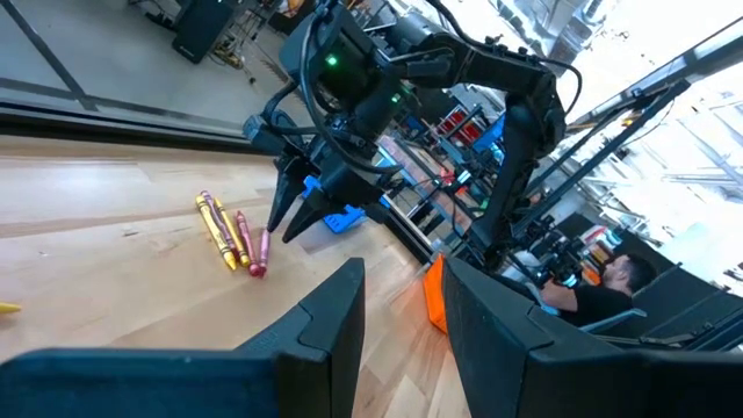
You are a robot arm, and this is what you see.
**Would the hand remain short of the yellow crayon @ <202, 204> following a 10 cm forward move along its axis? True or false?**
True

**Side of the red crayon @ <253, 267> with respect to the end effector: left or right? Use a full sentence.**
To bring the tool in line with the red crayon @ <253, 267>, nudge it left.

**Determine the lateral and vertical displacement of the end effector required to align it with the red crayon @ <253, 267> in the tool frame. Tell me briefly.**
Shift 5.1 in to the left and 4.7 in down.

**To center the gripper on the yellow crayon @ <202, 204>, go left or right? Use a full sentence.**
From the hand's current position, the yellow crayon @ <202, 204> is to the left.

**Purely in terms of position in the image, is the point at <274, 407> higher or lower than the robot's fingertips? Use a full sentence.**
In the image, the point at <274, 407> appears lower than the robot's fingertips.

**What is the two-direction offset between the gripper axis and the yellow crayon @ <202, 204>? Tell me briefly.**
Shift 7.2 in to the left and 2.6 in down.

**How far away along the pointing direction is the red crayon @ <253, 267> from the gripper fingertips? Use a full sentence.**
The remaining forward travel before the fingers are even with the red crayon @ <253, 267> is 9.0 in.

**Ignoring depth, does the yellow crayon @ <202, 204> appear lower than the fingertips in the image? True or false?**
False.

